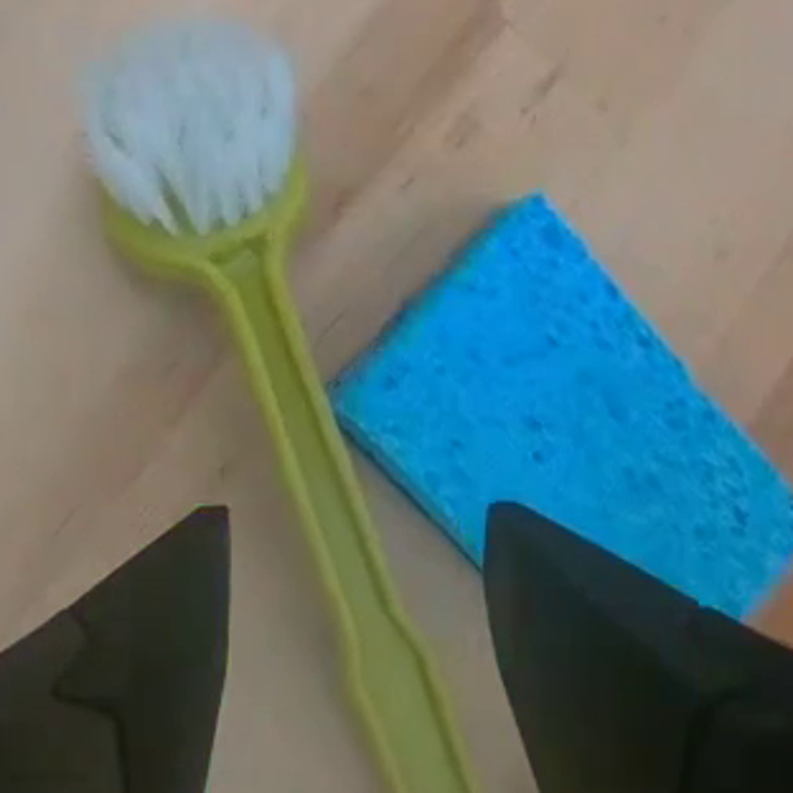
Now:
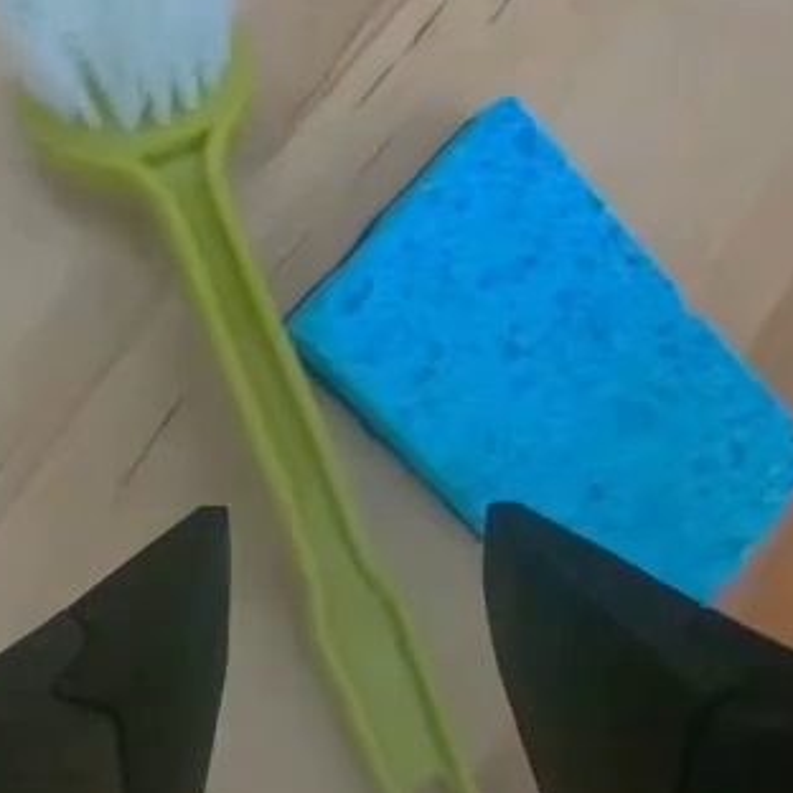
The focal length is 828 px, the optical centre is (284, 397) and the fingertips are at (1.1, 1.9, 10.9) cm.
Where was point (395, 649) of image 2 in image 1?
[422, 695]
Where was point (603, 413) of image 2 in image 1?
[616, 482]
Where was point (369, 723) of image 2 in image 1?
[396, 761]
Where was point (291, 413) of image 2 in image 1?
[331, 479]
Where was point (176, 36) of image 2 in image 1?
[244, 152]
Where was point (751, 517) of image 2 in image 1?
[752, 579]
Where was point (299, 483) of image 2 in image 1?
[336, 543]
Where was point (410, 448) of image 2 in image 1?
[439, 510]
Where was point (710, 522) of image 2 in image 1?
[714, 583]
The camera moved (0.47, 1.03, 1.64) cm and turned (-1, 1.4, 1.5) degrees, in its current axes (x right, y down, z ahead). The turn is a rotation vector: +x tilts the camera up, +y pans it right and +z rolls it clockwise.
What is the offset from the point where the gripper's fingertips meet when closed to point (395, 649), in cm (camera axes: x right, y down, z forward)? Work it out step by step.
Same point in image 1: (422, 695)
Lens distortion: small
With the camera's turn undone = (422, 695) rotated by (1, -1.4, -1.5) degrees = (408, 674)
Shift in y = 674 - 649 = 25 px
Pixels from centre = 674 - 397 = 277 px
Depth = (focal length · move down - pixels from centre · move ahead) / shift = (828 · 1.03 - 277 · 1.64) / 25 = (852.84 - 454.28) / 25 = 398.56 / 25 = 15.9 cm
Right of the camera = (x - centre x) · depth / focal length = (395 - 284) · 15.9 / 828 = 2.1 cm
Down from the camera = (y - centre y) · depth / focal length = (649 - 397) · 15.9 / 828 = 4.8 cm
Offset = (right, down, depth) - fingertips = (2.1, 4.8, 15.9) - (1.1, 1.9, 10.9) = (1.0, 2.9, 5.0) cm
Would the fingertips close on that exact spot? no
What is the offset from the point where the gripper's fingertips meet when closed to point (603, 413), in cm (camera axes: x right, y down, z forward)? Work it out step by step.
Same point in image 1: (616, 482)
Lens distortion: small
With the camera's turn undone = (616, 482) rotated by (1, -1.4, -1.5) degrees = (594, 458)
Shift in y = 458 - 413 = 45 px
Pixels from centre = 458 - 397 = 61 px
Depth = (focal length · move down - pixels from centre · move ahead) / shift = (828 · 1.03 - 61 · 1.64) / 45 = (852.84 - 100.04) / 45 = 752.8 / 45 = 16.7 cm
Right of the camera = (x - centre x) · depth / focal length = (603 - 284) · 16.7 / 828 = 6.4 cm
Down from the camera = (y - centre y) · depth / focal length = (413 - 397) · 16.7 / 828 = 0.3 cm
Offset = (right, down, depth) - fingertips = (6.4, 0.3, 16.7) - (1.1, 1.9, 10.9) = (5.3, -1.6, 5.8) cm
Would the fingertips close on that exact spot? no
